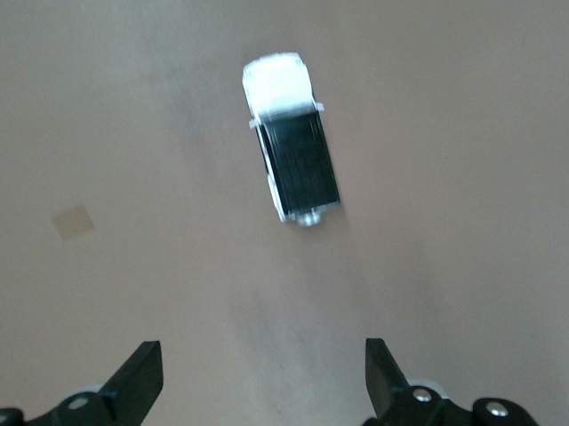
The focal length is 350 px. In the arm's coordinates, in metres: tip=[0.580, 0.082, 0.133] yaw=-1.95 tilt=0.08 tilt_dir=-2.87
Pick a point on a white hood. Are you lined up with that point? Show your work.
White hood: at (278, 86)
Spot straight below the gripper: (268, 263)
Gap right in the picture: about 0.013 m
Gap up in the picture: about 0.145 m
Picture right, in the arm's axes = (cos(yaw), sin(yaw)) = (cos(-1.95), sin(-1.95)) = (-0.370, -0.929)
Picture up, in the arm's axes = (-sin(yaw), cos(yaw)) = (0.929, -0.370)
Move = gap right * picture right + gap up * picture up = 0.013 * (-0.370, -0.929) + 0.145 * (0.929, -0.370) = (0.130, -0.066) m
Goal = tip + move = (0.580, 0.082) + (0.130, -0.066) = (0.710, 0.016) m
Distance to move = sqrt(0.130^2 + (-0.066)^2) = 0.146 m
Lined up (within 0.02 m)? 0.146 >= 0.02, so no
